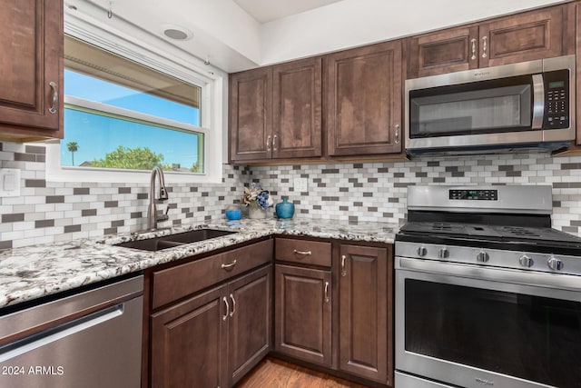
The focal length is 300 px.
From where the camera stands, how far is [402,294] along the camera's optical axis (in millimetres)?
1658

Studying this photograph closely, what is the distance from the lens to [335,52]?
220cm

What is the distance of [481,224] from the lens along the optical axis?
78.2 inches

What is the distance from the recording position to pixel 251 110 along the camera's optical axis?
8.31 feet

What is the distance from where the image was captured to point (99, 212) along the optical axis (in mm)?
1677

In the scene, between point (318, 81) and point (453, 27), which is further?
point (318, 81)

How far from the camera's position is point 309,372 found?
78.0 inches

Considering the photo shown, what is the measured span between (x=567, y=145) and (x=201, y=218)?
234 cm

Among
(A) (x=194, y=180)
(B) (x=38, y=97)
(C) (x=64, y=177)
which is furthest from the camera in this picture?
(A) (x=194, y=180)

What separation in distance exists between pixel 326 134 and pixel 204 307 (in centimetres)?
142

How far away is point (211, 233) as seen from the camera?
216 centimetres

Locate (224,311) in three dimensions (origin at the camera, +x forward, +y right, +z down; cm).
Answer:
(160, -35, 61)

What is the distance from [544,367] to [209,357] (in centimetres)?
158

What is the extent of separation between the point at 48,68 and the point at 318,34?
175 centimetres

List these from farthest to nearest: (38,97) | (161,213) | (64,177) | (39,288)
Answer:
(161,213) → (64,177) → (38,97) → (39,288)

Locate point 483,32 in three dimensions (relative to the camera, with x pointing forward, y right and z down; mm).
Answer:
(1794, 1137, -953)

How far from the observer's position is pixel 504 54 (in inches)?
68.9

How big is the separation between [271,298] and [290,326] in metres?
0.22

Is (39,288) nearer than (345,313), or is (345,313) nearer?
(39,288)

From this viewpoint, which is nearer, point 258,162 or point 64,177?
point 64,177

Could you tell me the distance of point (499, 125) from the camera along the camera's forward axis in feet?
5.54

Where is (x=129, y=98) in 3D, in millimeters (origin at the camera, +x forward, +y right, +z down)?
(1964, -1040, -615)

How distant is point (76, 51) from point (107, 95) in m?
0.26
